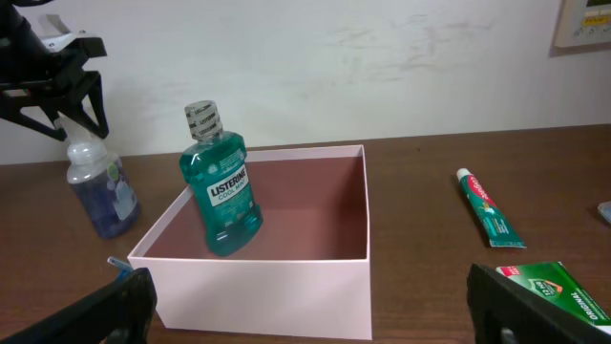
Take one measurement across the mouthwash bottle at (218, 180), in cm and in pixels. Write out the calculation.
Actual span ≈ 17.7 cm
Edge pixels: (199, 102), (236, 251)
Span in pixels = √((236 − 199)² + (251 − 102)²) = 154 px
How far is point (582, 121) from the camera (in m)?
0.553
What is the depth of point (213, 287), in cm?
24.5
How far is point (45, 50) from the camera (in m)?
0.324
